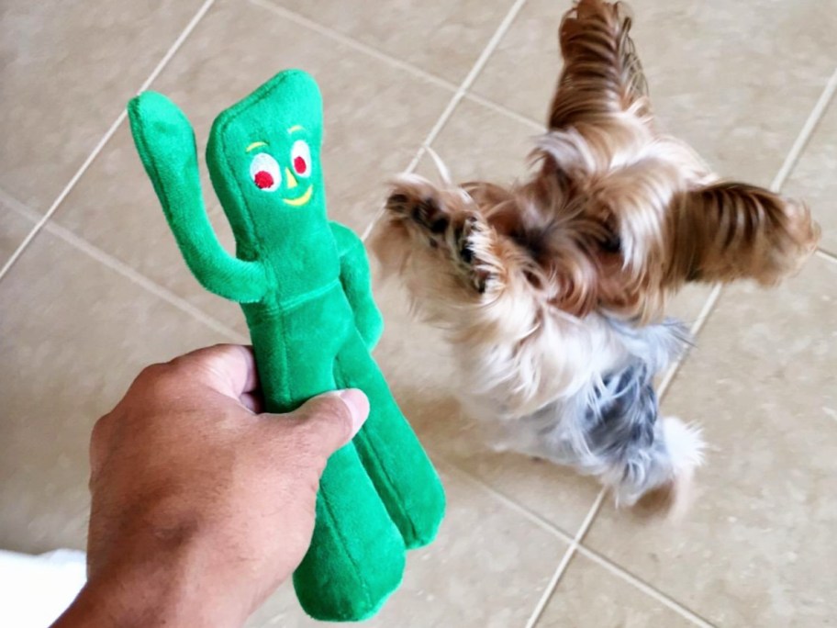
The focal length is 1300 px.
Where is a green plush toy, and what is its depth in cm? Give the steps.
Location: (302, 322)
Edge pixels: (224, 111), (394, 588)
Apparent size = sqrt((394 - 224)^2 + (588 - 111)^2) = 506 px
Real size ≈ 22.2 cm
Distance = focal length * real size / apparent size = 1300 * 22.2 / 506 = 57.0 cm
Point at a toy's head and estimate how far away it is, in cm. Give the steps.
Location: (271, 165)
Edge pixels: (265, 259), (276, 75)
Apparent size = sqrt((276 - 265)^2 + (259 - 75)^2) = 184 px
Real size ≈ 7.7 cm
Distance = focal length * real size / apparent size = 1300 * 7.7 / 184 = 54.4 cm
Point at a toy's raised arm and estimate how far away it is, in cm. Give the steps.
Location: (186, 198)
Edge pixels: (139, 95), (238, 301)
Apparent size = sqrt((238 - 139)^2 + (301 - 95)^2) = 229 px
Real size ≈ 9.3 cm
Distance = focal length * real size / apparent size = 1300 * 9.3 / 229 = 52.8 cm
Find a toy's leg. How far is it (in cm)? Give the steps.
Location: (344, 488)
Edge pixels: (286, 320), (366, 615)
Apparent size = sqrt((366 - 286)^2 + (615 - 320)^2) = 306 px
Real size ≈ 13.5 cm
Distance = focal length * real size / apparent size = 1300 * 13.5 / 306 = 57.4 cm
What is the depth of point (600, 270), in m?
0.619
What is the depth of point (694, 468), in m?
0.794
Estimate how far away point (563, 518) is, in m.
0.803
